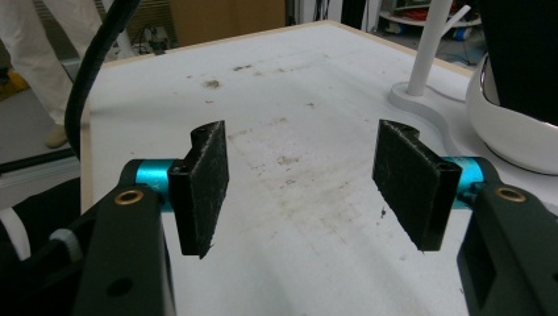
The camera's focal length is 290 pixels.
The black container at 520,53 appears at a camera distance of 241 millimeters.
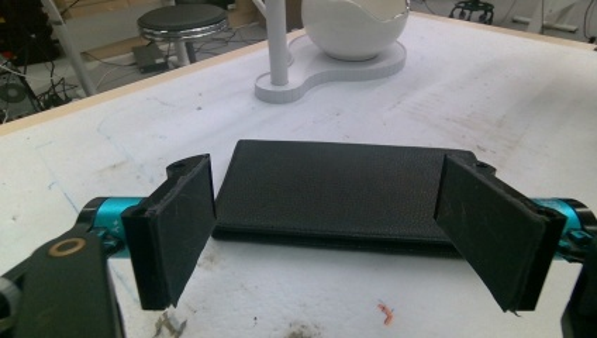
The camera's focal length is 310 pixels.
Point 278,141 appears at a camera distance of 254 millimeters.
